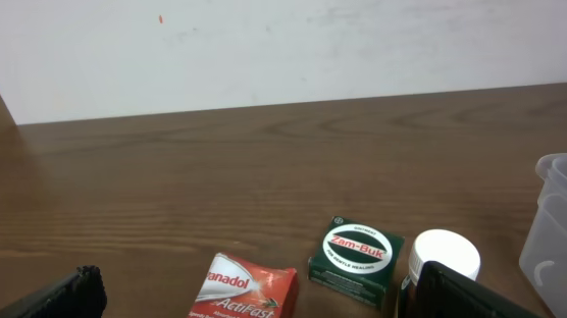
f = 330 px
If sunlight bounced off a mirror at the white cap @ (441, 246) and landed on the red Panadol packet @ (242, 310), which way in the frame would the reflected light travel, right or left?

left

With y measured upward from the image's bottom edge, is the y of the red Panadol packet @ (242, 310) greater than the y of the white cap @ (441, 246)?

no

